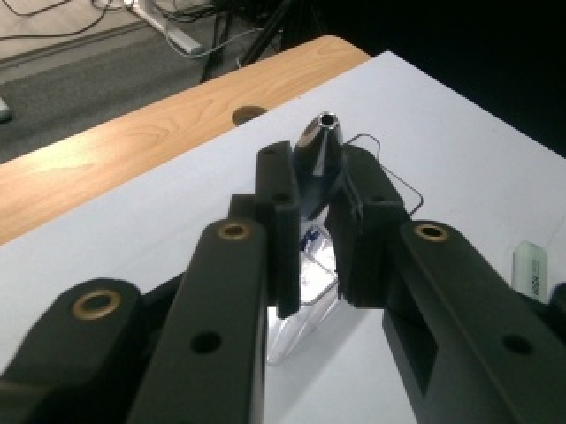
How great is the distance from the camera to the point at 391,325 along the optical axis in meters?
0.087

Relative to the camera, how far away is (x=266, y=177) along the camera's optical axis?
0.098m

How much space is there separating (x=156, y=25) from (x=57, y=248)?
62.58 inches

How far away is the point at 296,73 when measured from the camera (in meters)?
0.509

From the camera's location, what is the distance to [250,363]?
52 mm

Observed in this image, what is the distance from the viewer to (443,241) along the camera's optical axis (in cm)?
7.7

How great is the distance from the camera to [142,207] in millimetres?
314

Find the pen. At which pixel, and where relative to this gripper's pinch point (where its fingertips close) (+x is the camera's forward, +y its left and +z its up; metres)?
(317, 163), offset (-0.006, -0.004, 0.008)

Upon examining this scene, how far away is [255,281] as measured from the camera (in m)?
0.067

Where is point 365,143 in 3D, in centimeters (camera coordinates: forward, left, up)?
(41.1, -8.8, 7.3)

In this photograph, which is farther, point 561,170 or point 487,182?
point 561,170

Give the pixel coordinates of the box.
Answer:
(305, 299)

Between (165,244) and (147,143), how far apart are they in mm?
136

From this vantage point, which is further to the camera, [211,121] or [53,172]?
[211,121]

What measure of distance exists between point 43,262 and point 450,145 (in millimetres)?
411

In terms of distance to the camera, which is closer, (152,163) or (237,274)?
(237,274)

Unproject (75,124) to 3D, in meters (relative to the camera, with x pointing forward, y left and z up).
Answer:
(1.217, 0.660, 0.278)

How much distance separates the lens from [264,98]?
46.5 centimetres

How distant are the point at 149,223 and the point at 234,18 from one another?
174.3cm
